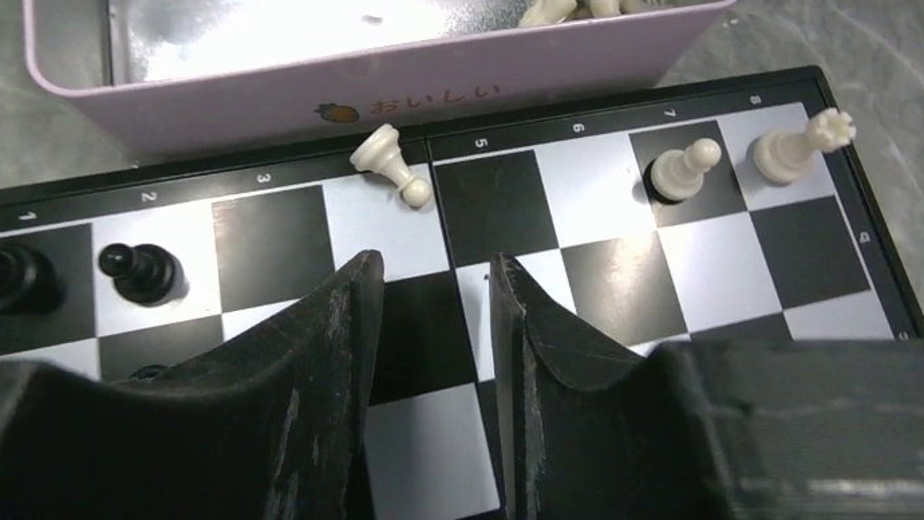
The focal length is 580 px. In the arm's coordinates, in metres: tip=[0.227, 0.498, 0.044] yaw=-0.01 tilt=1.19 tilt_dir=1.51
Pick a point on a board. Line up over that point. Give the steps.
Board: at (759, 262)
Where the gripper would land: (428, 279)
Error right in the picture: about 0.102 m
Error up in the picture: about 0.007 m
Picture right, in the arm's axes = (cos(yaw), sin(yaw)) = (cos(-0.01), sin(-0.01)) = (1.000, -0.010)
Picture up, in the arm's axes = (-sin(yaw), cos(yaw)) = (0.010, 1.000)
Move = error right * picture right + error up * picture up = 0.102 * (1.000, -0.010) + 0.007 * (0.010, 1.000) = (0.102, 0.006) m
Goal = tip + move = (0.227, 0.498) + (0.102, 0.006) = (0.329, 0.504) m
Length of the move = sqrt(0.102^2 + 0.006^2) = 0.102 m
Lined up before the move (within 0.02 m)? 0.102 >= 0.02, so no
